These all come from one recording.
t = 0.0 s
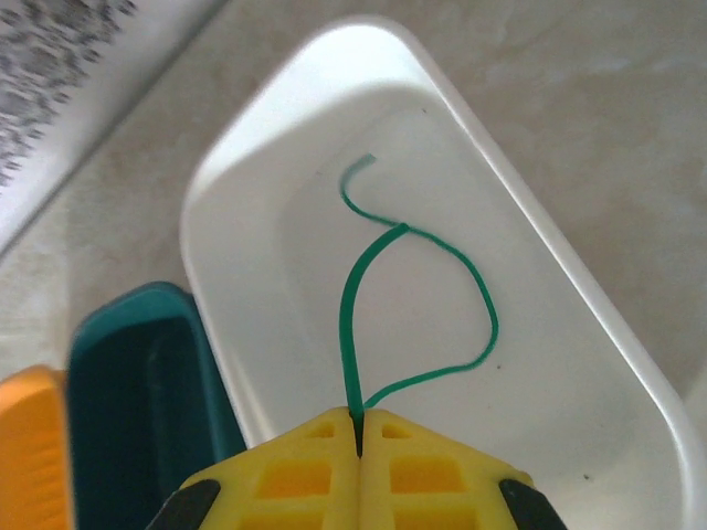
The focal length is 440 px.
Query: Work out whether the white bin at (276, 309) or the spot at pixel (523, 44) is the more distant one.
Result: The white bin at (276, 309)
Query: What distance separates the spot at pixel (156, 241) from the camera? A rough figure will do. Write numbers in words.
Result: Thirty-seven centimetres
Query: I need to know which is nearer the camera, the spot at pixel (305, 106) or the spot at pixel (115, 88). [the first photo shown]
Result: The spot at pixel (305, 106)
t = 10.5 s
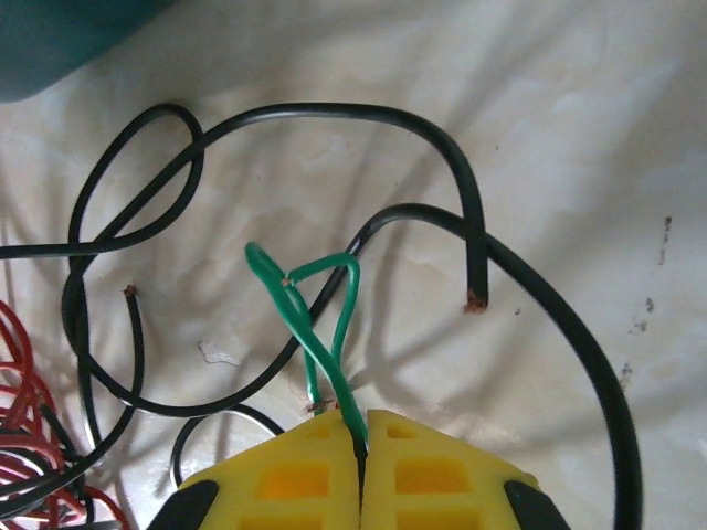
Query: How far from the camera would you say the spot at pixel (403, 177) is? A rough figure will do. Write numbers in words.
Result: Ten centimetres
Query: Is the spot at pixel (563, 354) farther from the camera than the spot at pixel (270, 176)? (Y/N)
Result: N
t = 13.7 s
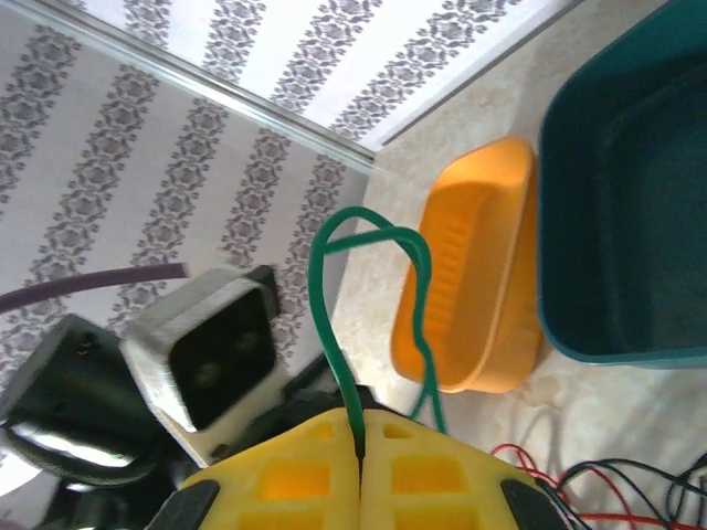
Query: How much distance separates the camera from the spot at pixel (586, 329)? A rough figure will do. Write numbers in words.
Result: Thirty-one centimetres
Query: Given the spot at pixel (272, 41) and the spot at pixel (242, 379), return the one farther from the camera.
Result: The spot at pixel (272, 41)
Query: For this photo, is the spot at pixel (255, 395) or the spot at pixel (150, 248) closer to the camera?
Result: The spot at pixel (255, 395)
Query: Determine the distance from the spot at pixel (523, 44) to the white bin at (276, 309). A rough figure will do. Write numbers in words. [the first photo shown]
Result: Nineteen centimetres
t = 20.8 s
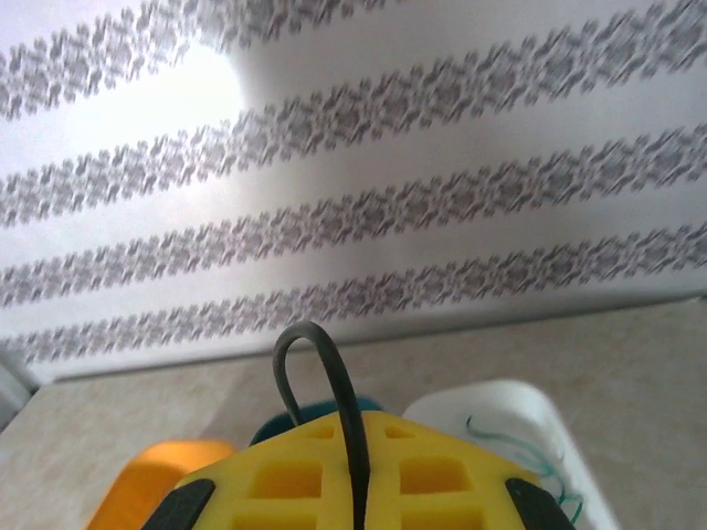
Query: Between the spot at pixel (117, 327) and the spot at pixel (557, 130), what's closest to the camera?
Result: The spot at pixel (557, 130)
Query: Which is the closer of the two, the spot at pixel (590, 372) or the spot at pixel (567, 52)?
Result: The spot at pixel (567, 52)
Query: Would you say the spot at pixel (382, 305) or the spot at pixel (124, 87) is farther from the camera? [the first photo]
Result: The spot at pixel (124, 87)
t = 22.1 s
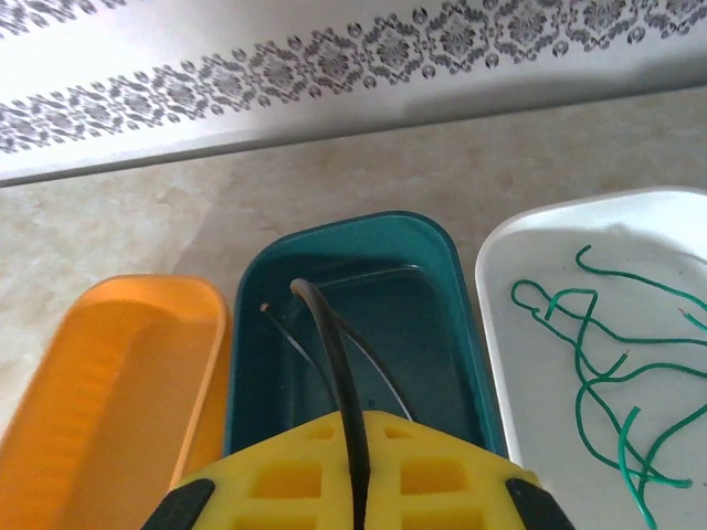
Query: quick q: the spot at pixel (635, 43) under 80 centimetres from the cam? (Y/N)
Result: Y
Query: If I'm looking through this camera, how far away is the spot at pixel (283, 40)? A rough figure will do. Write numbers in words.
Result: Forty-one centimetres
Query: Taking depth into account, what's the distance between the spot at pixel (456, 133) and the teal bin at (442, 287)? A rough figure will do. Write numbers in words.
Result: Eighteen centimetres
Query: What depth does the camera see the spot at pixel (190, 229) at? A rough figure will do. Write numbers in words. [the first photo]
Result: Twenty-four centimetres
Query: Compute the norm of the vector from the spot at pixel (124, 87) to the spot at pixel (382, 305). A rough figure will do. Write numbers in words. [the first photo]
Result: Thirty-five centimetres
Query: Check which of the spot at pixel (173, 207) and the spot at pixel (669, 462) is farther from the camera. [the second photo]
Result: The spot at pixel (173, 207)
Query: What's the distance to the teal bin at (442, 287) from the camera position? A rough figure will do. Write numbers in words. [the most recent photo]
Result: Thirty-four centimetres
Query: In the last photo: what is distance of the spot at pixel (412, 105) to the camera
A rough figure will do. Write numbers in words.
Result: Forty-six centimetres
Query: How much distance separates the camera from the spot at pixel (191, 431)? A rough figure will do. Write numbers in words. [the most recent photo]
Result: Twenty-eight centimetres
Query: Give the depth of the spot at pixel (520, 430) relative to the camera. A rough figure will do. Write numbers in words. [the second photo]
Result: Ten centimetres
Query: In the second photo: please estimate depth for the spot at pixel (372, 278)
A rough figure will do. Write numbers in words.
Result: Eleven centimetres
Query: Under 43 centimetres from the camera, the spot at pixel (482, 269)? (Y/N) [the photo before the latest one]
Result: N
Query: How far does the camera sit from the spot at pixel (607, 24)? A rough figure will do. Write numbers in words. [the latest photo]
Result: Thirty-seven centimetres
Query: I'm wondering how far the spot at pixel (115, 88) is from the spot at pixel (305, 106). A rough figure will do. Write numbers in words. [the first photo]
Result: Twenty-eight centimetres
